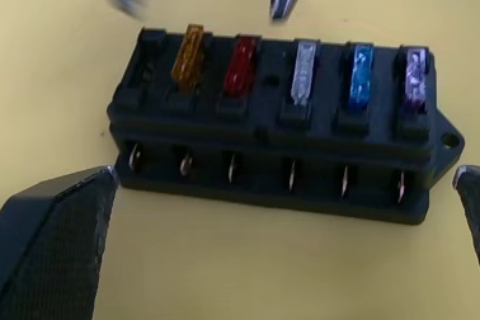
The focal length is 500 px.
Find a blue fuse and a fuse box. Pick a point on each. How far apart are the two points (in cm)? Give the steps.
Blue fuse: pixel (362, 51), depth ≈ 14.6 cm
Fuse box: pixel (309, 125), depth ≈ 13.6 cm
Offset in the image plane ≈ 2.8 cm
Depth offset = 14.6 - 13.6 = 1.0 cm
Total distance = √(offset in the image plane² + depth offset²) = √(2.8² + 1.0²) = 3.0 cm
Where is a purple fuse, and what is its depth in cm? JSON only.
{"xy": [417, 55], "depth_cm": 14.3}
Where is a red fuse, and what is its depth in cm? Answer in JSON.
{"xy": [239, 79], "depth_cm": 14.4}
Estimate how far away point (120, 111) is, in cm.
14.7
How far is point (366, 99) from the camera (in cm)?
13.6
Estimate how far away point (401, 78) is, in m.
0.142
